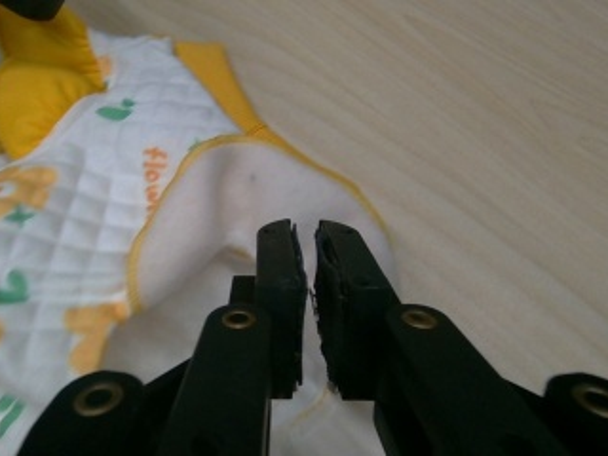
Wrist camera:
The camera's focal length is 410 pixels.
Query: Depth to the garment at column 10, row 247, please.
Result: around 13.2 cm
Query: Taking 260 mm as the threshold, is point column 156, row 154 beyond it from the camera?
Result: no
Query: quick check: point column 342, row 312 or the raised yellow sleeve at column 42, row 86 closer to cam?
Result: point column 342, row 312
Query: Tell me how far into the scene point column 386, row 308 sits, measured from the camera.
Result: around 7.4 cm
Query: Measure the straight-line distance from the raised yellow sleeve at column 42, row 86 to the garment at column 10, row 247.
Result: around 7.1 cm
